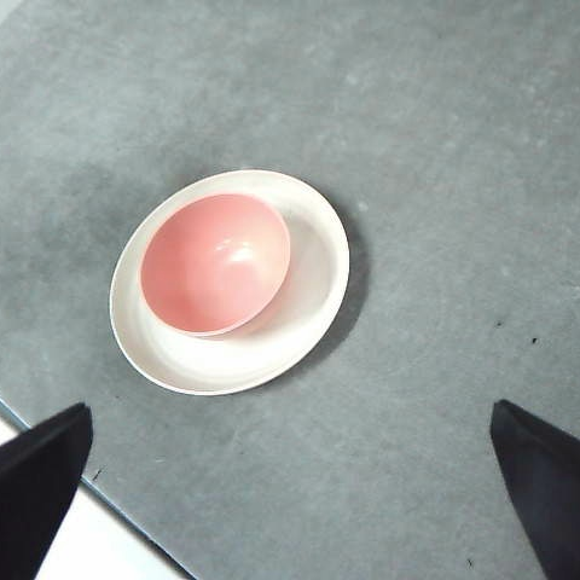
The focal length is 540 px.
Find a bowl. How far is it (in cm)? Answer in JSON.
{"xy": [215, 262], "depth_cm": 45.9}
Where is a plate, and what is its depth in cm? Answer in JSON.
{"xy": [242, 359], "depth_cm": 41.9}
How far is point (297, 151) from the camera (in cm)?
50.6
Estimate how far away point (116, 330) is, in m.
0.454
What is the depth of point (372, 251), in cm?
43.4
